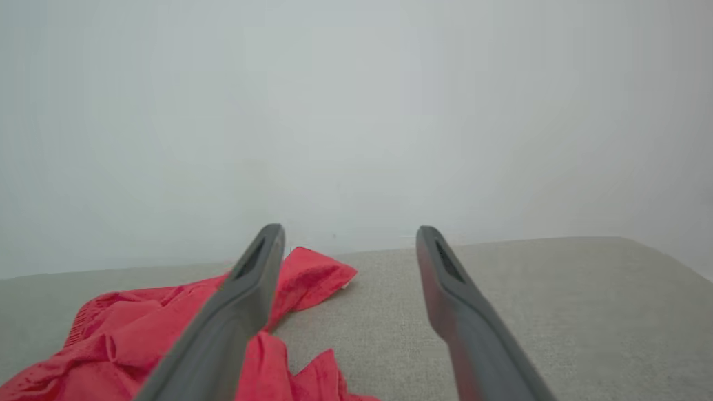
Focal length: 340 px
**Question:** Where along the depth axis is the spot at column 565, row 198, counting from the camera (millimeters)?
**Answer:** 653 mm.

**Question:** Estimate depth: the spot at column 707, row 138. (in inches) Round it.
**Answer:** 23 in.

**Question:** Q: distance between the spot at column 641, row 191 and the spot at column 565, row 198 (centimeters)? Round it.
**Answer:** 14 cm.

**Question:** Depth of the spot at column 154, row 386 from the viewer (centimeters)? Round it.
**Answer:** 6 cm.

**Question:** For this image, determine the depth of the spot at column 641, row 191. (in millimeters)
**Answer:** 636 mm.

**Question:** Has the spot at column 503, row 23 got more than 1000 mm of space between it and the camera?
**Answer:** No.

